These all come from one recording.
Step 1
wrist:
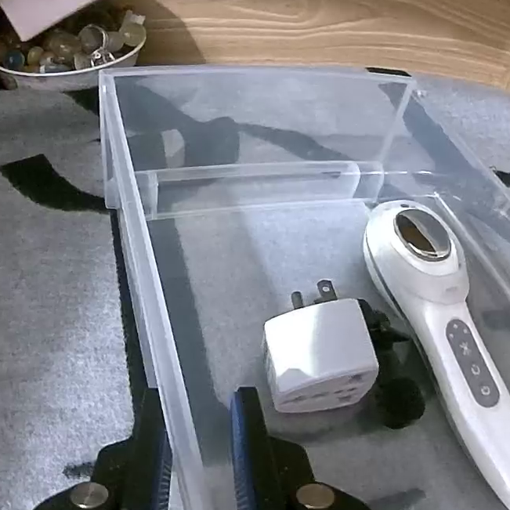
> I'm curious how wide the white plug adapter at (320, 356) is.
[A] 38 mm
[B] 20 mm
[A] 38 mm
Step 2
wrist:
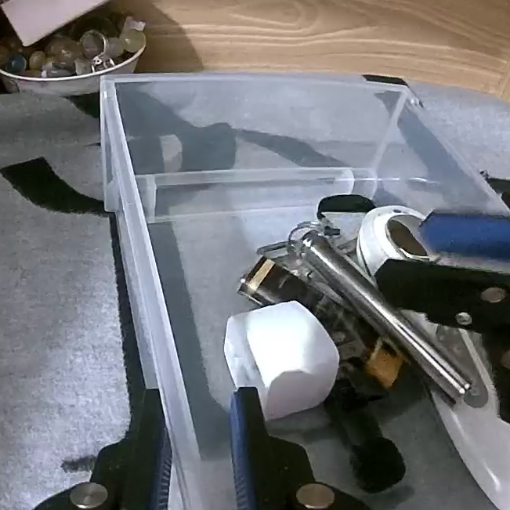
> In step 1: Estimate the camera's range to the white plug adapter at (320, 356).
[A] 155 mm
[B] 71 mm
[A] 155 mm
